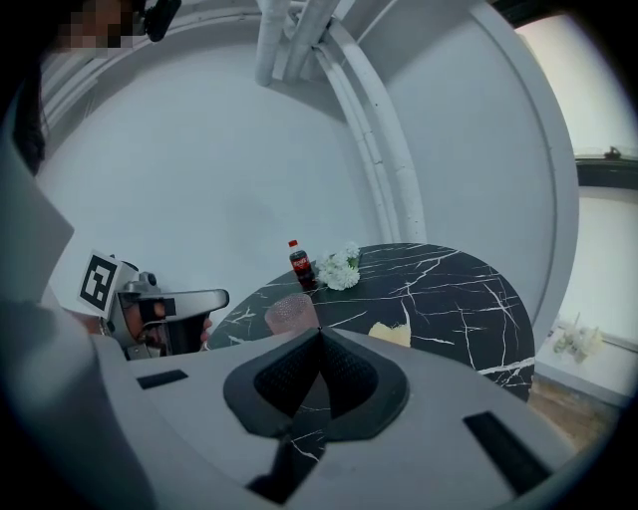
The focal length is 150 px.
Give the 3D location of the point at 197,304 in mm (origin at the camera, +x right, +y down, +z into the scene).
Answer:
(-120, 49, 119)

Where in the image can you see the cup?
(290, 312)

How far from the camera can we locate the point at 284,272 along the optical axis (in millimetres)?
900

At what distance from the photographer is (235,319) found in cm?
43.0

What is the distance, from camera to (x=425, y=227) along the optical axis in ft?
1.931

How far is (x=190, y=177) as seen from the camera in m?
0.633

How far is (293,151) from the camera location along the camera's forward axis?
82.8 centimetres

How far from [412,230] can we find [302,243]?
0.607 metres

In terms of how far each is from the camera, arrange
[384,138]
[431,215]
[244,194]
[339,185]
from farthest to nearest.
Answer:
[339,185], [244,194], [431,215], [384,138]

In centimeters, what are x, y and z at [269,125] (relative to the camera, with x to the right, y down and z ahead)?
(-32.3, -81.4, 74.6)

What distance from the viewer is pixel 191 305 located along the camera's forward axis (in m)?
0.116

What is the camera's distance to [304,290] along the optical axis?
48.9cm

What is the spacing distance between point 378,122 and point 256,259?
0.931 metres

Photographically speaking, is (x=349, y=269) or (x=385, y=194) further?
(x=385, y=194)

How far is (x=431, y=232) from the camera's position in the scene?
0.627m

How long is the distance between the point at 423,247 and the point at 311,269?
413 mm

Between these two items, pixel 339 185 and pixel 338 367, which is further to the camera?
pixel 339 185

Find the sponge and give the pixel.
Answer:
(391, 334)

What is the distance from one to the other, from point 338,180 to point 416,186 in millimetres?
541
